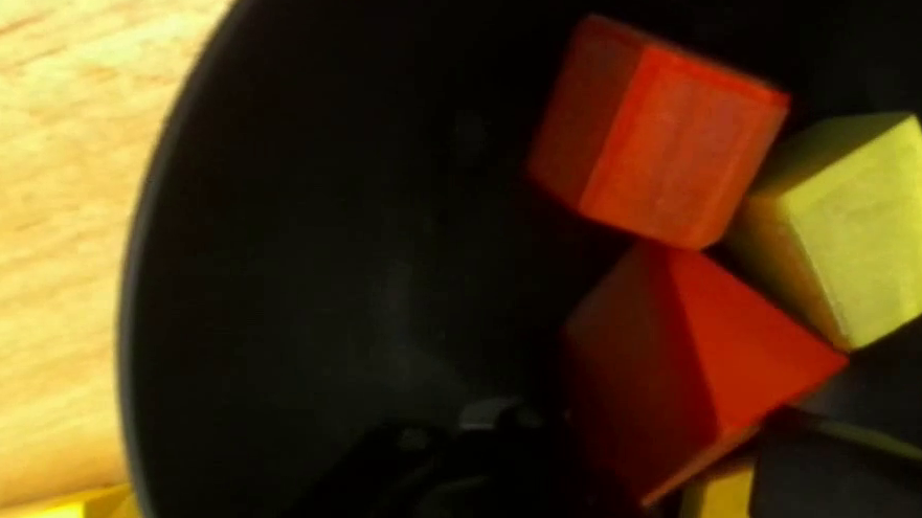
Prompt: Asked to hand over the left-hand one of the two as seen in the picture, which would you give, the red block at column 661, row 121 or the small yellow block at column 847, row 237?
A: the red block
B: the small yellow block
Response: A

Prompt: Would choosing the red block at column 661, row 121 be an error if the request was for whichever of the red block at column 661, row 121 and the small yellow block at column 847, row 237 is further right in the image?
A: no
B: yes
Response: B

